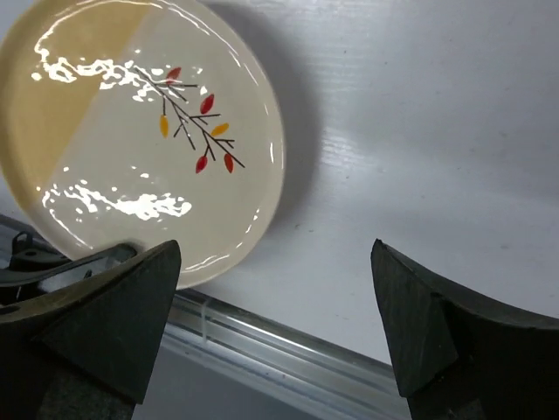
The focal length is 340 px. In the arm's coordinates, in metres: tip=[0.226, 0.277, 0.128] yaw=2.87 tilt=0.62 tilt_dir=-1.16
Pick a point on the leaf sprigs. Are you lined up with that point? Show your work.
Leaf sprigs: at (164, 126)
Going straight down, the gripper lands at: (347, 176)
Error right in the picture ≈ -0.120 m
Error up in the picture ≈ 0.034 m
Picture right, in the arm's axes = (cos(yaw), sin(yaw)) = (cos(2.87), sin(2.87)) = (-0.963, 0.268)
Picture up, in the arm's axes = (-sin(yaw), cos(yaw)) = (-0.268, -0.963)
Move = error right × picture right + error up × picture up = -0.120 × (-0.963, 0.268) + 0.034 × (-0.268, -0.963) = (0.106, -0.065) m
Goal = tip + move = (0.226, 0.277) + (0.106, -0.065) = (0.332, 0.212) m
Length of the move = √(0.106² + (-0.065)²) = 0.124 m
Lined up (within 0.02 m)? 0.124 ≥ 0.02, so no
